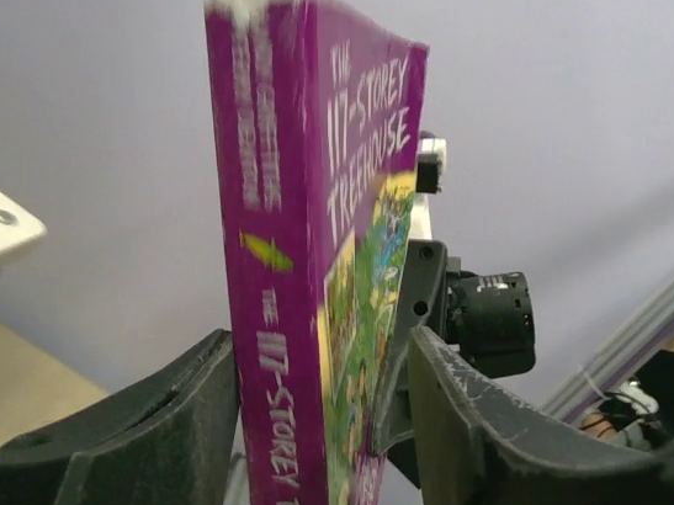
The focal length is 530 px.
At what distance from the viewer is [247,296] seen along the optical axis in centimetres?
11.8

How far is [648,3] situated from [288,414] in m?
0.650

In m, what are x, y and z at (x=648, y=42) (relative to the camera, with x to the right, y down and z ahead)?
(0.352, -0.237, 0.581)

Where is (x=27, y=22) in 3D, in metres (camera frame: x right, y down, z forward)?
(-0.355, -0.263, 0.611)

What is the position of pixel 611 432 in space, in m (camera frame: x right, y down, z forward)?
(0.617, 0.405, 1.165)

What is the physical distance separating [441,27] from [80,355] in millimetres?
621

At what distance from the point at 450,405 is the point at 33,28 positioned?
2.295 feet

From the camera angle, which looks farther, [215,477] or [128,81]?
[128,81]

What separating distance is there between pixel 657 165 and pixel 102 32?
2.203 feet

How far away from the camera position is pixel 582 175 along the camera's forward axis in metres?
0.628

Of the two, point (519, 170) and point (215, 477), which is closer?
point (215, 477)

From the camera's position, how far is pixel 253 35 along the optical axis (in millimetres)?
96

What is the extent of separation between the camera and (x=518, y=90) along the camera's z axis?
1.979 feet

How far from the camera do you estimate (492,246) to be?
660 millimetres

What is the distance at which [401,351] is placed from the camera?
246 mm

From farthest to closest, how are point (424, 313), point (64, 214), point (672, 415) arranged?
1. point (672, 415)
2. point (64, 214)
3. point (424, 313)

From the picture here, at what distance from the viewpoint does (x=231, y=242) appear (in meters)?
0.113

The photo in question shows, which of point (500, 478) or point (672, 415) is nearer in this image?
point (500, 478)

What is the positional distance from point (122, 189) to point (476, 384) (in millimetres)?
643

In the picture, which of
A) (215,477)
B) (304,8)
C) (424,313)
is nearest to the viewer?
(304,8)

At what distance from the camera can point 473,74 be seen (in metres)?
0.600

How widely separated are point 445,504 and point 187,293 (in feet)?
2.108

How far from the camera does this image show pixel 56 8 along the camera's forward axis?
60.4 centimetres
